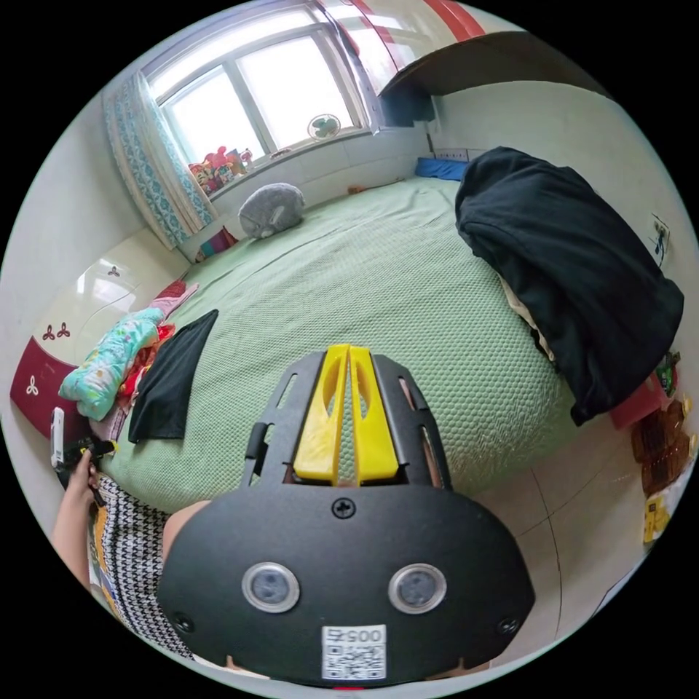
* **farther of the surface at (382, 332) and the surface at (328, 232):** the surface at (328, 232)
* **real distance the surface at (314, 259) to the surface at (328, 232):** 25 cm
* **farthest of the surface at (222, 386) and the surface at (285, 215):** the surface at (285, 215)
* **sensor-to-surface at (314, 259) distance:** 50 cm
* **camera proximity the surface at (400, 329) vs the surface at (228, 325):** the surface at (400, 329)
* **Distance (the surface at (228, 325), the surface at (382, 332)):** 37 cm
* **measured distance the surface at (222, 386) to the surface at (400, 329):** 32 cm
